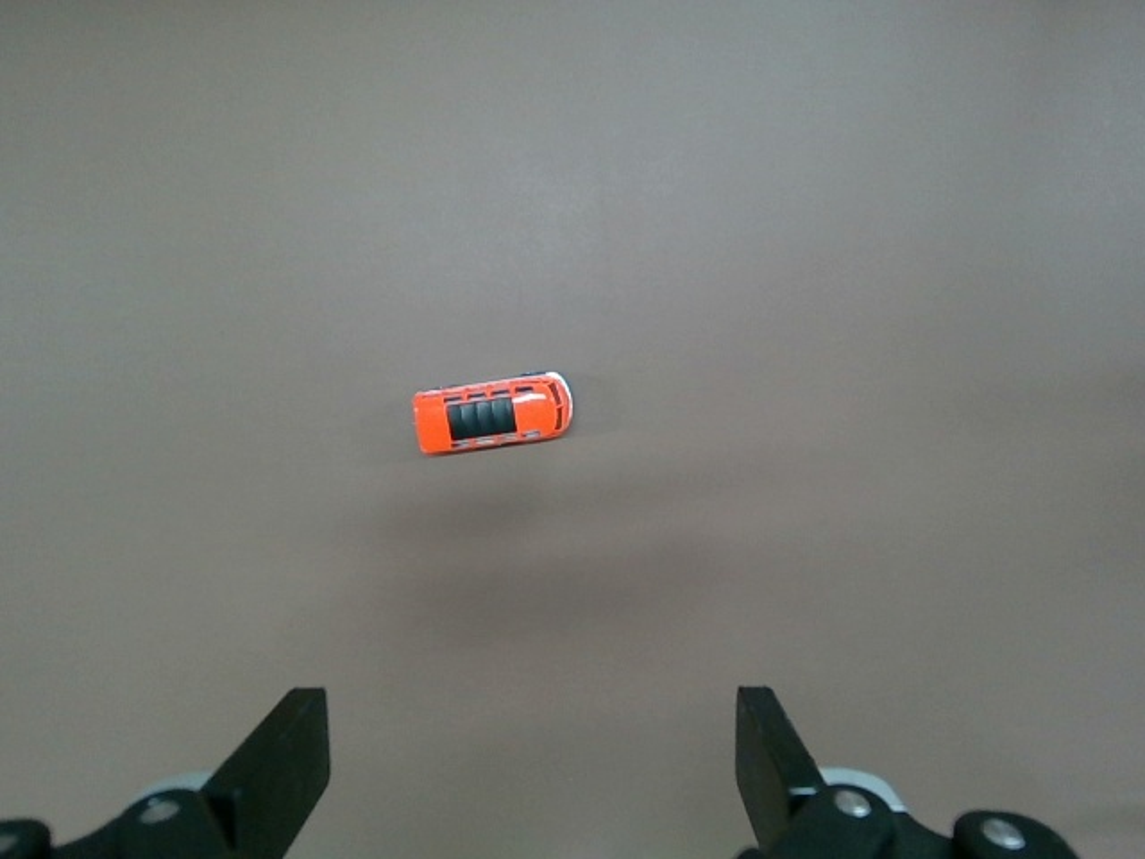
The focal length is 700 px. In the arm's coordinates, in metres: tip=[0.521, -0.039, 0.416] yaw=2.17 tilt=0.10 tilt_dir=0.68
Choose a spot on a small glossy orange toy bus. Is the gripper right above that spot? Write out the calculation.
Small glossy orange toy bus: pixel (519, 410)
Going straight down, the gripper lands at: (560, 424)
Error right in the image: about -0.030 m
Error up in the image: about 0.013 m
Image right, in the arm's axes = (cos(yaw), sin(yaw)) = (cos(2.17), sin(2.17)) = (-0.564, 0.826)
Image up, in the arm's axes = (-sin(yaw), cos(yaw)) = (-0.826, -0.564)
Move = error right * image right + error up * image up = -0.030 * (-0.564, 0.826) + 0.013 * (-0.826, -0.564) = (0.006, -0.032) m
Target = tip + move = (0.521, -0.039) + (0.006, -0.032) = (0.527, -0.071) m
Length of the move = sqrt(0.006^2 + (-0.032)^2) = 0.033 m
Lined up (within 0.02 m)? 0.033 >= 0.02, so no
